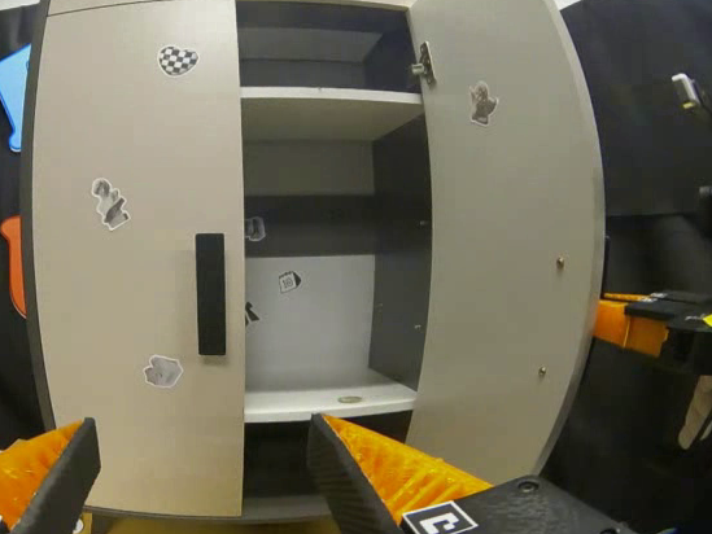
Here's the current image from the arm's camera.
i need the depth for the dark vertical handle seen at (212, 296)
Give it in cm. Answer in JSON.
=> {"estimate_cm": 40.2}
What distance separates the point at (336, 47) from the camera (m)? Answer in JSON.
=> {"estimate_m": 0.607}
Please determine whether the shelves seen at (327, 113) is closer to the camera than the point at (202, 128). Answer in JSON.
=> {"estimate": false}
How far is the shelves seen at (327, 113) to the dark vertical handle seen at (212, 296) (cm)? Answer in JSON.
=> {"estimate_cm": 31.3}
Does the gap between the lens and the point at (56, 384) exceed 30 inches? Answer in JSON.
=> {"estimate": false}
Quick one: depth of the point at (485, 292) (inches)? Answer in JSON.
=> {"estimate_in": 15.6}
